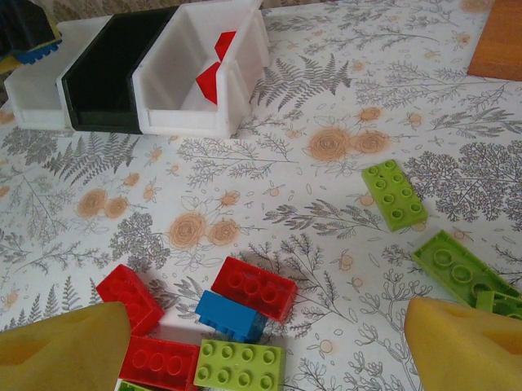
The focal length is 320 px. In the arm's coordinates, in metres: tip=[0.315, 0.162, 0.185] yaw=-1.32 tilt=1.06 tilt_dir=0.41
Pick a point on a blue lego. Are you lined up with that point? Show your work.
Blue lego: pixel (229, 317)
Going straight down, the gripper lands at: (332, 371)
Error right in the image ~ -0.067 m
Error up in the image ~ 0.036 m
Image right, in the arm's axes = (cos(yaw), sin(yaw)) = (cos(-1.32), sin(-1.32)) = (0.248, -0.969)
Image up, in the arm's axes = (-sin(yaw), cos(yaw)) = (0.969, 0.248)
Move = error right * image right + error up * image up = -0.067 * (0.248, -0.969) + 0.036 * (0.969, 0.248) = (0.018, 0.074) m
Target = tip + move = (0.315, 0.162) + (0.018, 0.074) = (0.333, 0.236) m
Distance to move = sqrt(0.018**2 + 0.074**2) = 0.076 m
Lined up (within 0.02 m)? 0.076 >= 0.02, so no
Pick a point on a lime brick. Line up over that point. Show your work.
Lime brick: pixel (229, 366)
Going straight down, the gripper lands at: (332, 371)
Error right in the image ~ -0.071 m
Error up in the image ~ 0.005 m
Image right, in the arm's axes = (cos(yaw), sin(yaw)) = (cos(-1.32), sin(-1.32)) = (0.248, -0.969)
Image up, in the arm's axes = (-sin(yaw), cos(yaw)) = (0.969, 0.248)
Move = error right * image right + error up * image up = -0.071 * (0.248, -0.969) + 0.005 * (0.969, 0.248) = (-0.013, 0.070) m
Target = tip + move = (0.315, 0.162) + (-0.013, 0.070) = (0.302, 0.232) m
Distance to move = sqrt((-0.013)**2 + 0.070**2) = 0.071 m
Lined up before moving (within 0.02 m)? 0.071 >= 0.02, so no
